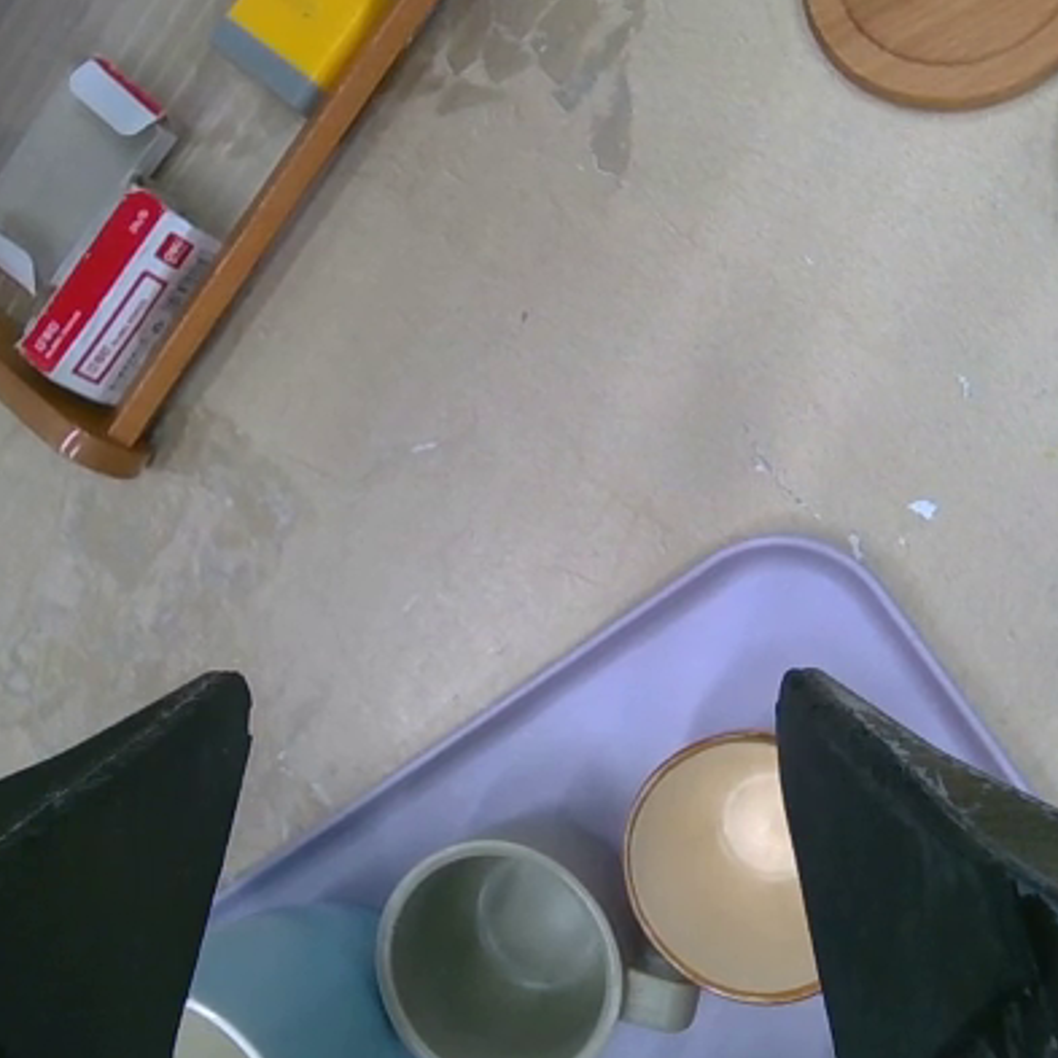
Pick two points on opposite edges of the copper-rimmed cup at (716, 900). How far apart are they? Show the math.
Physical span ~ 6.2 cm
Opposite edges: (689, 747), (735, 1001)
Span in the image = sqrt((735 - 689)**2 + (1001 - 747)**2) = 258 px
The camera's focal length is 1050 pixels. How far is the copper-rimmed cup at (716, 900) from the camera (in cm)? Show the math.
Distance = focal length * physical span / span in the image = 1050 * 6.2 / 258 = 25.2 cm
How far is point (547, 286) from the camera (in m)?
0.338
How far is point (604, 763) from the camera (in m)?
0.319
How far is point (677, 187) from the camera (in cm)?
32.8
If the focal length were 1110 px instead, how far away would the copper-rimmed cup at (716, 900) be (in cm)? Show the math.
Distance = focal length * physical span / span in the image = 1110 * 6.2 / 258 = 26.7 cm
